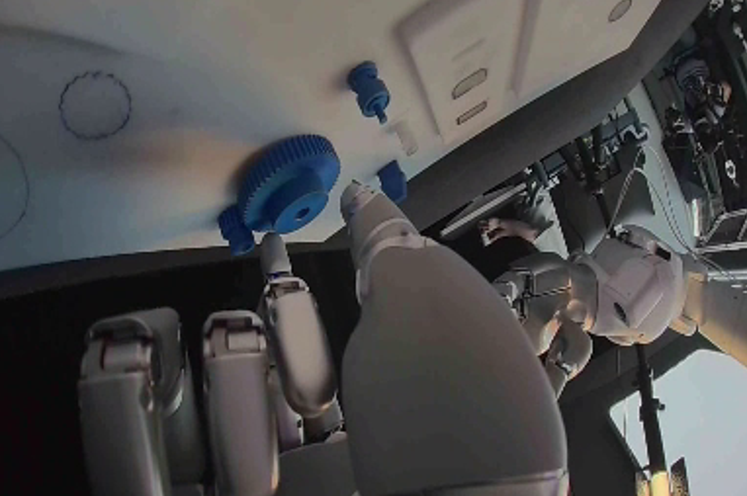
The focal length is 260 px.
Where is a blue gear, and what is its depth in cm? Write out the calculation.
Position in the image: (292, 180)
Edge pixels: (246, 227), (329, 144)
Span in pixels = √((329 - 246)² + (227 - 144)²) = 117 px
Physical span ≈ 5.9 cm
Depth = focal length · physical span / span in pixels = 260 · 5.9 / 117 = 13.1 cm
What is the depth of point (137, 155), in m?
0.076
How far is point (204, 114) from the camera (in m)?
0.081
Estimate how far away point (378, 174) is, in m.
0.208
